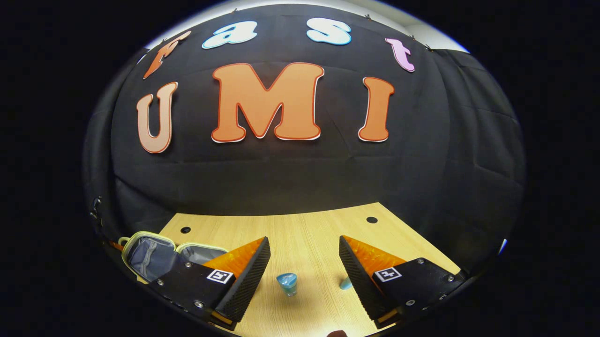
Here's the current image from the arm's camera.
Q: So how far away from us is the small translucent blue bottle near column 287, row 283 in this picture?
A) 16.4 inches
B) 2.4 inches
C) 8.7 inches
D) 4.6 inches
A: C)
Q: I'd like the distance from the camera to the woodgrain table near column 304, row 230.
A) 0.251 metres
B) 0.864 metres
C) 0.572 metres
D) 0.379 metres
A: C)
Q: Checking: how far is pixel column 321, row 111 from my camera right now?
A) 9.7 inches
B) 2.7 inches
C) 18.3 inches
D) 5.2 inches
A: C)
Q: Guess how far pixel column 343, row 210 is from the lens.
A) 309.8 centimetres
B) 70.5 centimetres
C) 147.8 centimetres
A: B)
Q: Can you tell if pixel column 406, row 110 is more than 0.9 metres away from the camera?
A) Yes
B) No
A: B)
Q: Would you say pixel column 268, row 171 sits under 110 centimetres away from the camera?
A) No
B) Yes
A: B)
